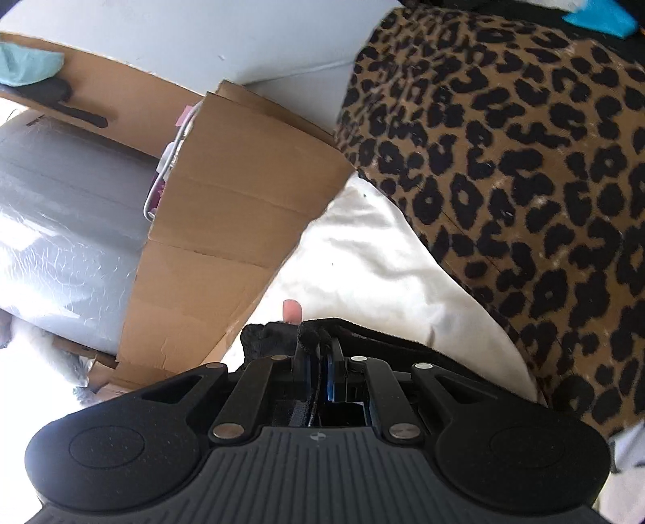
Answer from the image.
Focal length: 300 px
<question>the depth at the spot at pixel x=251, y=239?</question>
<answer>43.3 cm</answer>
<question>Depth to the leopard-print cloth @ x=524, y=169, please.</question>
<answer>12.3 cm</answer>
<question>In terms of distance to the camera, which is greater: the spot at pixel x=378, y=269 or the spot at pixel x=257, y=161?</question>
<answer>the spot at pixel x=257, y=161</answer>
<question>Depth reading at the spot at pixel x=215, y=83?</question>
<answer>28.4 cm</answer>
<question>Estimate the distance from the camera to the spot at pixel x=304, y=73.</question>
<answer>28.4 cm</answer>
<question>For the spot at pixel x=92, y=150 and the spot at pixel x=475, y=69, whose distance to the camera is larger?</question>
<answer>the spot at pixel x=92, y=150</answer>
